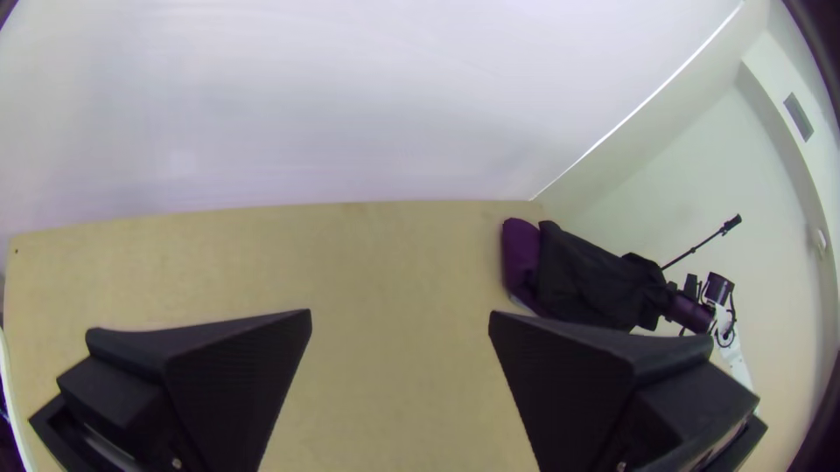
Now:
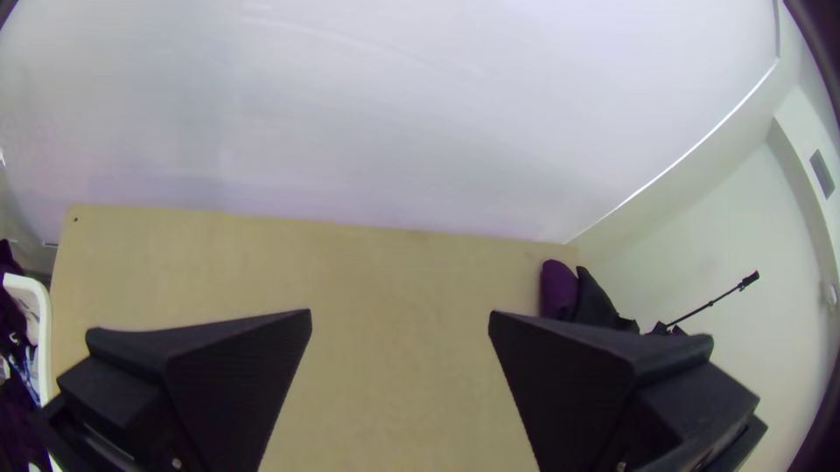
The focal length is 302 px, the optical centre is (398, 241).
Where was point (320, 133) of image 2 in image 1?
[232, 114]
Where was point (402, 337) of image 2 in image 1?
[342, 325]
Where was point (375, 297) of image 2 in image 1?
[306, 284]
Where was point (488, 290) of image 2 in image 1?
[440, 260]
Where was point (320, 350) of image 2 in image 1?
hidden
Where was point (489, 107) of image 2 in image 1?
[416, 58]
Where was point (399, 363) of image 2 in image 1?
[341, 355]
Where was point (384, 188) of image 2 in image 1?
[315, 163]
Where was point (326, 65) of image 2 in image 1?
[223, 41]
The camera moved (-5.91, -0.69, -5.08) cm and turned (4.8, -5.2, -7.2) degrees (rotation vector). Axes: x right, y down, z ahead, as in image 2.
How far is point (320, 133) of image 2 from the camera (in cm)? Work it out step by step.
Match in image 1: (232, 114)
Lens distortion: too large to triangulate
Depth: about 44.4 cm
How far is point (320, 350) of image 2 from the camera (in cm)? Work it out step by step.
Match in image 1: hidden, so can't triangulate
Depth: about 35.1 cm
